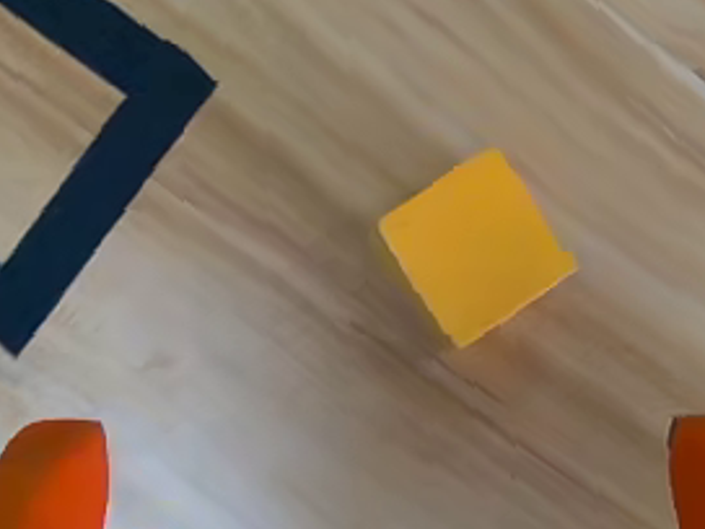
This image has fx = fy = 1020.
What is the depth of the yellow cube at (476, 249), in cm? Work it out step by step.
Real size ≈ 3.9 cm
Edges: (433, 185), (518, 309)
Apparent size = √((518 − 433)² + (309 − 185)²) = 150 px
Distance from the camera = focal length × real size ÷ apparent size = 1020 × 3.9 ÷ 150 = 26.5 cm
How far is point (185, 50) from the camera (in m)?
0.300
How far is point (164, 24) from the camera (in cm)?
30.0
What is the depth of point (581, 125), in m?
0.303
